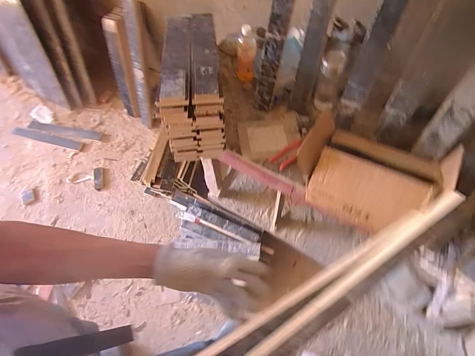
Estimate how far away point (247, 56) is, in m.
0.96
